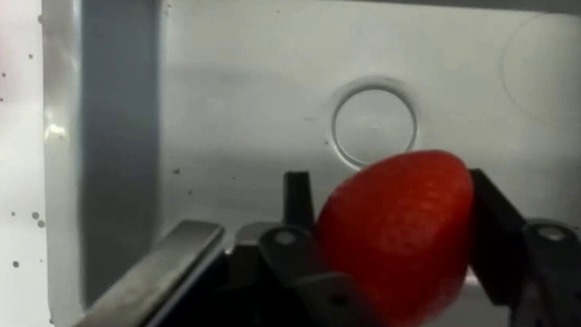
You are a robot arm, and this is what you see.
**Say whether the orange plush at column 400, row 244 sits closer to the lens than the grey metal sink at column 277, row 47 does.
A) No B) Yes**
B)

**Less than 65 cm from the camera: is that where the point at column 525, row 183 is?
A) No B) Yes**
B)

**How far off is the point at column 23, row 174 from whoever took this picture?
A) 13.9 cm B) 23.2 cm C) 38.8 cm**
B)

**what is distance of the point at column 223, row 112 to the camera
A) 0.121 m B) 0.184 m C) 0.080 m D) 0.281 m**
D)

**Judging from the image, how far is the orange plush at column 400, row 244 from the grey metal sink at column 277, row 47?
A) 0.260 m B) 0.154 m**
B)

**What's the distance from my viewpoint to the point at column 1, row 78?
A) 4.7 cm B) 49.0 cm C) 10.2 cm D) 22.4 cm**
D)

